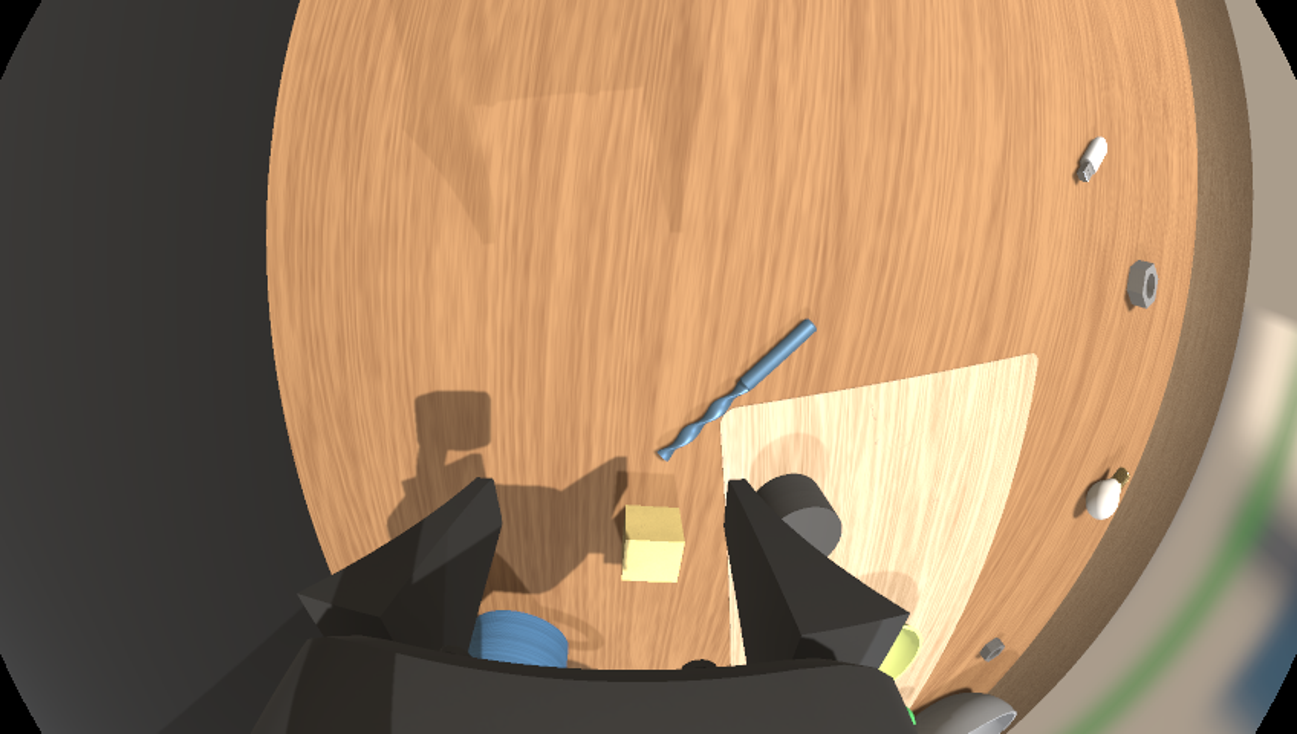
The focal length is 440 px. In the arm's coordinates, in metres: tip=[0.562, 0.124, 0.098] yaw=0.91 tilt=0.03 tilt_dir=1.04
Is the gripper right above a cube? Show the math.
Cube: at (652, 543)
Where the gripper would land: (617, 393)
Error right in the image ≈ 0.015 m
Error up in the image ≈ -0.065 m
Image right, in the arm's axes = (cos(yaw), sin(yaw)) = (cos(0.91), sin(0.91)) = (0.614, 0.790)
Image up, in the arm's axes = (-sin(yaw), cos(yaw)) = (-0.790, 0.614)
Move = error right × image right + error up × image up = 0.015 × (0.614, 0.790) + (-0.065) × (-0.790, 0.614) = (0.061, -0.028) m
Goal = tip + move = (0.562, 0.124) + (0.061, -0.028) = (0.623, 0.096) m
Distance to move = √(0.061² + (-0.028)²) = 0.067 m
Lined up (within 0.02 m)? 0.067 ≥ 0.02, so no
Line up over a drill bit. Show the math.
Drill bit: at (744, 384)
Where the gripper would land: (617, 393)
Error right in the image ≈ 0.057 m
Error up in the image ≈ 0.006 m
Image right, in the arm's axes = (cos(yaw), sin(yaw)) = (cos(0.91), sin(0.91)) = (0.614, 0.790)
Image up, in the arm's axes = (-sin(yaw), cos(yaw)) = (-0.790, 0.614)
Move = error right × image right + error up × image up = 0.057 × (0.614, 0.790) + 0.006 × (-0.790, 0.614) = (0.030, 0.049) m
Goal = tip + move = (0.562, 0.124) + (0.030, 0.049) = (0.592, 0.173) m
Distance to move = √(0.030² + 0.049²) = 0.057 m
Lined up already (within 0.02 m)? 0.057 ≥ 0.02, so no
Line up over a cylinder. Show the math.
Cylinder: at (803, 509)
Where the gripper would land: (617, 393)
Error right in the image ≈ 0.085 m
Error up in the image ≈ -0.048 m
Image right, in the arm's axes = (cos(yaw), sin(yaw)) = (cos(0.91), sin(0.91)) = (0.614, 0.790)
Image up, in the arm's axes = (-sin(yaw), cos(yaw)) = (-0.790, 0.614)
Move = error right × image right + error up × image up = 0.085 × (0.614, 0.790) + (-0.048) × (-0.790, 0.614) = (0.090, 0.038) m
Goal = tip + move = (0.562, 0.124) + (0.090, 0.038) = (0.652, 0.162) m
Distance to move = √(0.090² + 0.038²) = 0.098 m
Lined up already (within 0.02 m)? 0.098 ≥ 0.02, so no
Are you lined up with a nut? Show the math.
Nut: at (1137, 283)
Where the gripper would land: (617, 393)
Error right in the image ≈ 0.387 m
Error up in the image ≈ 0.077 m
Image right, in the arm's axes = (cos(yaw), sin(yaw)) = (cos(0.91), sin(0.91)) = (0.614, 0.790)
Image up, in the arm's axes = (-sin(yaw), cos(yaw)) = (-0.790, 0.614)
Move = error right × image right + error up × image up = 0.387 × (0.614, 0.790) + 0.077 × (-0.790, 0.614) = (0.177, 0.353) m
Goal = tip + move = (0.562, 0.124) + (0.177, 0.353) = (0.739, 0.477) m
Distance to move = √(0.177² + 0.353²) = 0.395 m
Lined up (within 0.02 m)? 0.395 ≥ 0.02, so no
